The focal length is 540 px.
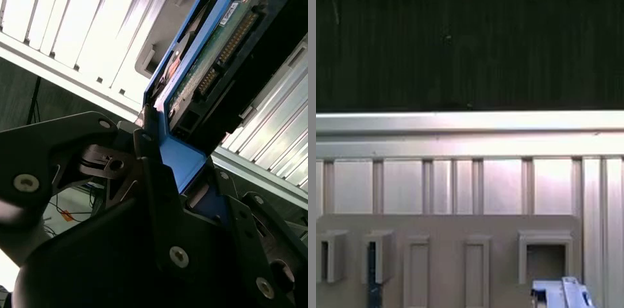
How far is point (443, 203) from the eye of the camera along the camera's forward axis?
42.4 cm

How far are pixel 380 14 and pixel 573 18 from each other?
17.35 inches

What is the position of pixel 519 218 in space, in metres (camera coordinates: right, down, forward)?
(0.038, 0.049, 0.409)

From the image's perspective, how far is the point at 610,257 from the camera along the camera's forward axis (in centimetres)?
40.7

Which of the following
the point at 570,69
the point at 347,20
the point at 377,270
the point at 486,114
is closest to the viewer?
the point at 377,270

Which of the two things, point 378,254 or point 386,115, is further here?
point 386,115

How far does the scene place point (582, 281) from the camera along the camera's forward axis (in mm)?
409

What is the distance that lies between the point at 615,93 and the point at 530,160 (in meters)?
0.809

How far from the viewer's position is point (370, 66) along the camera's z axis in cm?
125.8

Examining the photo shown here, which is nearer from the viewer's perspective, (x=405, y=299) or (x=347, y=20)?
(x=405, y=299)

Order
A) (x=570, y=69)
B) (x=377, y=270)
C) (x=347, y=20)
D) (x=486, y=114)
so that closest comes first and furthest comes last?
(x=377, y=270) < (x=486, y=114) < (x=570, y=69) < (x=347, y=20)

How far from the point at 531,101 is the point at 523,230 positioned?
32.29 inches

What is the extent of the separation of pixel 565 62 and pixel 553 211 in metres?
0.828

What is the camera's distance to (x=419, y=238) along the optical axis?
16.13 inches

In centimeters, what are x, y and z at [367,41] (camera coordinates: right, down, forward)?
(-22.9, -25.6, 126.3)

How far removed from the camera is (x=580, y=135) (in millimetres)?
415

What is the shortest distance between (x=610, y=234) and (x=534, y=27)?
0.871 meters

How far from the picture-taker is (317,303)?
0.424 meters

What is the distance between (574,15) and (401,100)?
0.434 meters

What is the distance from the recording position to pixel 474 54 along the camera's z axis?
4.014ft

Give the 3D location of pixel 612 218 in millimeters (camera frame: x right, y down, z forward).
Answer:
(112, 50, 409)

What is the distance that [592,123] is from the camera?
1.358ft

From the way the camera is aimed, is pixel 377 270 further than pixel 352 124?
No
